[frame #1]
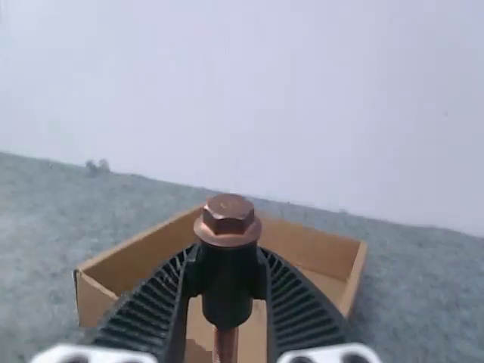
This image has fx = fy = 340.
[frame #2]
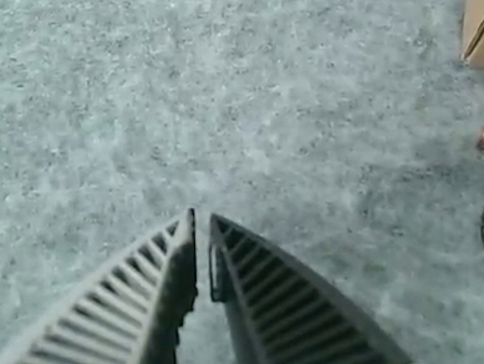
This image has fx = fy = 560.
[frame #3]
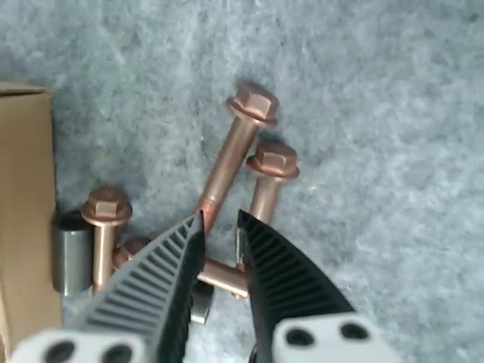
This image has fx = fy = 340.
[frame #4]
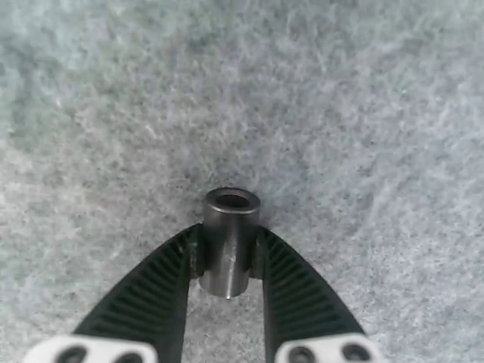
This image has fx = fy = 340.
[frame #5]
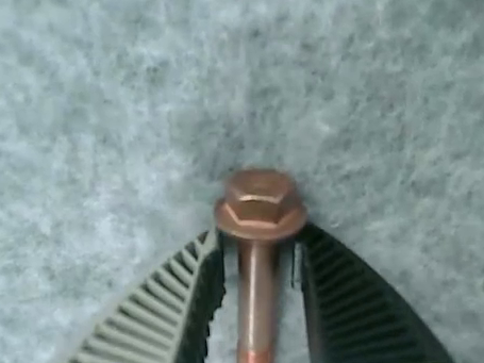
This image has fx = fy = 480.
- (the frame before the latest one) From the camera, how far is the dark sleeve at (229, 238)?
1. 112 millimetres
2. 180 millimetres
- 1. 112 millimetres
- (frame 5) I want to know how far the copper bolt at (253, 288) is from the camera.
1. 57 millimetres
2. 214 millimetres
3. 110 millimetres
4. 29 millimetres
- 3. 110 millimetres
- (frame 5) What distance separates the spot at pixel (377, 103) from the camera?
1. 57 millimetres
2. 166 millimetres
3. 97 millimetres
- 3. 97 millimetres
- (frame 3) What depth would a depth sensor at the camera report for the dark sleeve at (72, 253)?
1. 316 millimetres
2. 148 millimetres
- 2. 148 millimetres
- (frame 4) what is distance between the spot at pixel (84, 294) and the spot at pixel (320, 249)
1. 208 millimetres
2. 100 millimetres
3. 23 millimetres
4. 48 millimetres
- 2. 100 millimetres
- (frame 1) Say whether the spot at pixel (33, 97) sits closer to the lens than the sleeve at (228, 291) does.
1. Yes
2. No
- 2. No
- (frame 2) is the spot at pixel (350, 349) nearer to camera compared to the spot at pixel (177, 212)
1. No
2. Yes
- 2. Yes
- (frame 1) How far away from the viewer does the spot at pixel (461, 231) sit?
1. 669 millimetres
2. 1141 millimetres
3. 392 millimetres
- 3. 392 millimetres
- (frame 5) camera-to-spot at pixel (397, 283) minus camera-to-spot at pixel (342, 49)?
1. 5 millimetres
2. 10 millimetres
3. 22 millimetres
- 3. 22 millimetres
